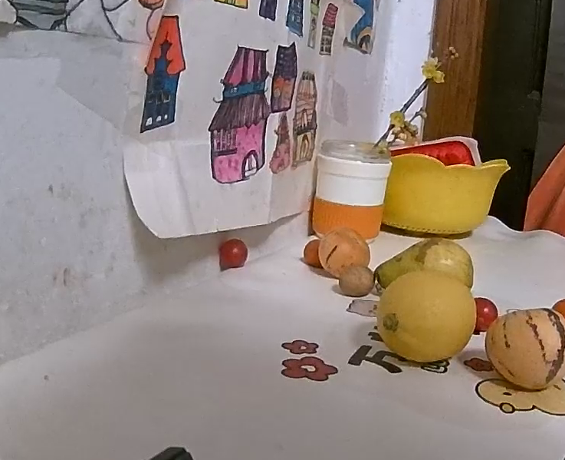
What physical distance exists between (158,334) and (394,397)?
147 millimetres

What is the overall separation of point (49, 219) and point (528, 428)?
277 millimetres

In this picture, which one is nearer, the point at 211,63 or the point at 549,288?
the point at 211,63

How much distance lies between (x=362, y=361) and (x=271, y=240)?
10.14 inches

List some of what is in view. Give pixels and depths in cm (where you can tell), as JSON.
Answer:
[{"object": "small brown fruit", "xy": [356, 280], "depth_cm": 43.7}, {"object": "yellow lemon", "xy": [425, 315], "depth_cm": 30.3}, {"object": "lone cherry tomato", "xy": [233, 253], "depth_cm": 47.7}, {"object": "green pear", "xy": [431, 263]}, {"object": "yellow bowl", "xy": [442, 198], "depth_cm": 65.6}, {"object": "orange-and-white cup", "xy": [350, 198], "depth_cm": 61.2}]

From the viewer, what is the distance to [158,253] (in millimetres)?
399

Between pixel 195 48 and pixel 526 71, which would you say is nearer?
pixel 195 48

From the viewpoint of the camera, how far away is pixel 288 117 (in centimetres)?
53.7

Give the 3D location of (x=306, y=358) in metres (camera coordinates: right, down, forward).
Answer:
(0.013, 0.072, 0.318)

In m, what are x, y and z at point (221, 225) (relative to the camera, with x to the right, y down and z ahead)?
(-0.048, -0.004, 0.449)

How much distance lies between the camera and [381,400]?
0.273 metres

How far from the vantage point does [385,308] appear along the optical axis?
0.315m

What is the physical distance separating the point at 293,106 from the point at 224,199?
0.472ft

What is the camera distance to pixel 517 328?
0.922 feet

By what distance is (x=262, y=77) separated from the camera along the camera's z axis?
1.546 ft

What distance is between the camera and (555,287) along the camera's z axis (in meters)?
0.517

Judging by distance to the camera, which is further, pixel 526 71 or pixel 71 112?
pixel 526 71

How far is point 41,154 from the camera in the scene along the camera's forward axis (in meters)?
0.292
